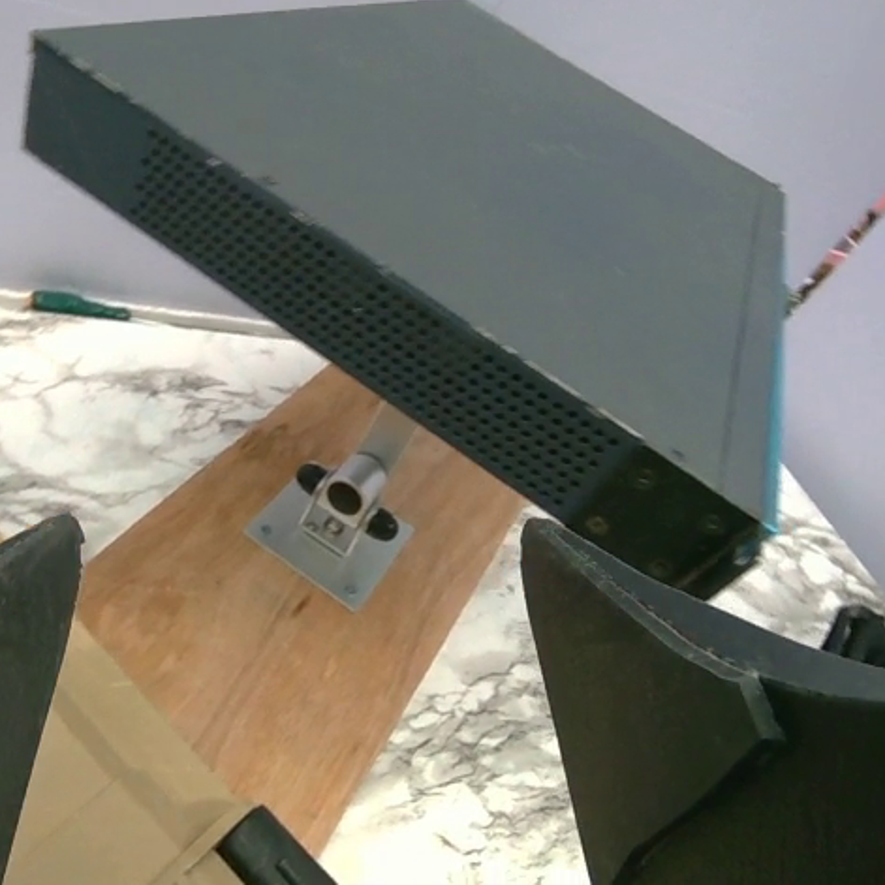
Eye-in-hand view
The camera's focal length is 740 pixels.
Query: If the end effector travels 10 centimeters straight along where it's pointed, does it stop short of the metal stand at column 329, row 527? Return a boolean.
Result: True
